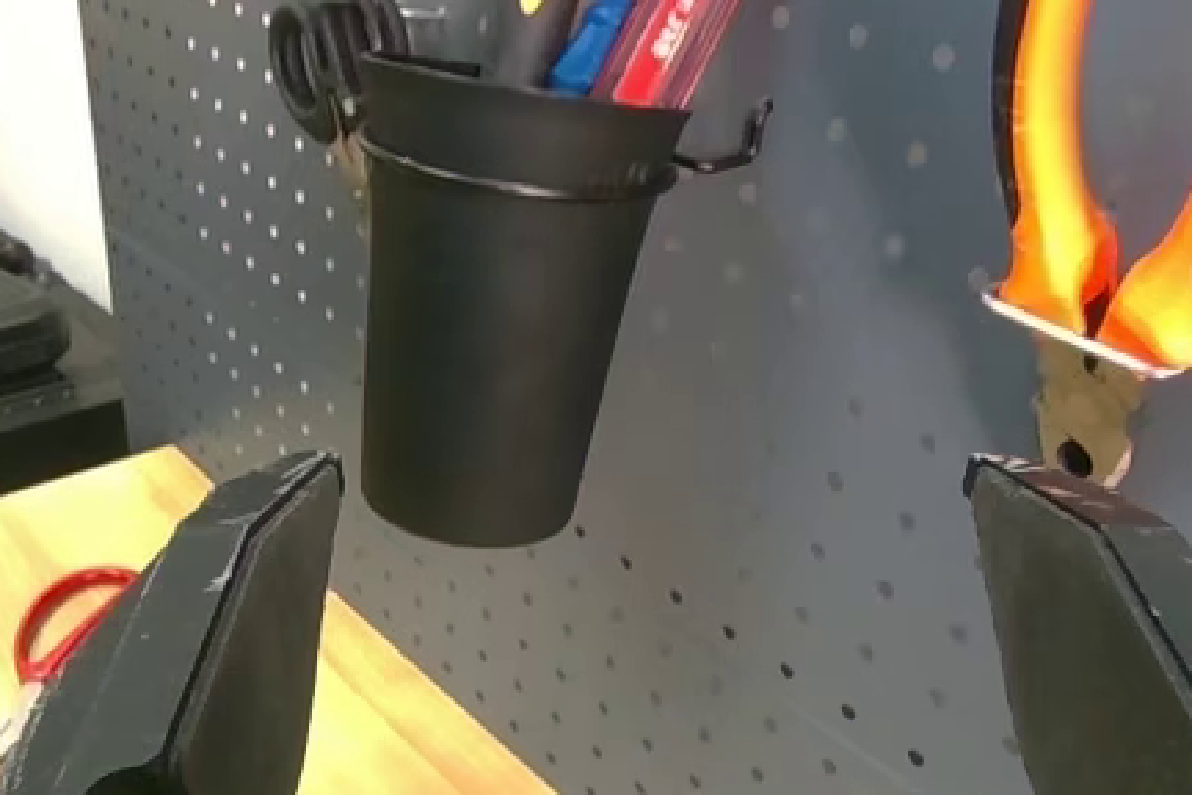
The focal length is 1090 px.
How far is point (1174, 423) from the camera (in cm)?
24.2
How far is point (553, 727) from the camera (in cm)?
45.2
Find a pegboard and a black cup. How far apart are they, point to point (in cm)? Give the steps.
Pegboard: pixel (743, 663), depth ≈ 36.0 cm
Black cup: pixel (511, 202), depth ≈ 24.6 cm
Gap across the image ≈ 14.8 cm
Depth gap = 36.0 − 24.6 = 11.4 cm
Total distance = √(gap across the image² + depth gap²) = √(14.8² + 11.4²) = 18.7 cm
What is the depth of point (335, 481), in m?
0.122
